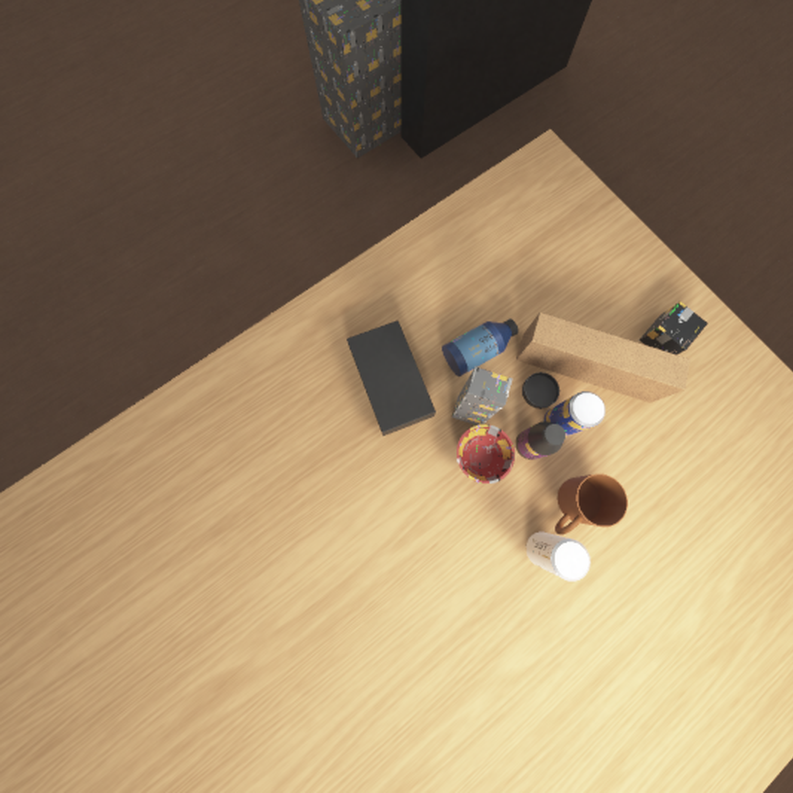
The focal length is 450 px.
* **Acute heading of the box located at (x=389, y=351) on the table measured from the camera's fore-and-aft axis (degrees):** 19 degrees
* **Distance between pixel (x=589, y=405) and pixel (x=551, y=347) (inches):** 4 inches
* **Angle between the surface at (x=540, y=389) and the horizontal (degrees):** 0 degrees
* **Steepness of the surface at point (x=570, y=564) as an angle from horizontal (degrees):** 0 degrees
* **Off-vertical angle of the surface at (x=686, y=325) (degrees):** 90 degrees
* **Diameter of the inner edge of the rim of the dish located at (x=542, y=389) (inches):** 2 inches
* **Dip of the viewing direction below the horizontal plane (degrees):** 78 degrees
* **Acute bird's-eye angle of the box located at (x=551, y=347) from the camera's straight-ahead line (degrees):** 69 degrees
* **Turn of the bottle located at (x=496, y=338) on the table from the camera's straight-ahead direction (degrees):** 63 degrees
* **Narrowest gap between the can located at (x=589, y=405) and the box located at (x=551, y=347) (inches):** 2 inches
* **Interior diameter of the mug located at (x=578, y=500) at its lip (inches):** 3 inches
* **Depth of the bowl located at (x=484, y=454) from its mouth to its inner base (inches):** 2 inches
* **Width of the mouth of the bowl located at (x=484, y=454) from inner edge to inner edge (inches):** 3 inches
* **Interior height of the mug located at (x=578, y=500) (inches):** 3 inches
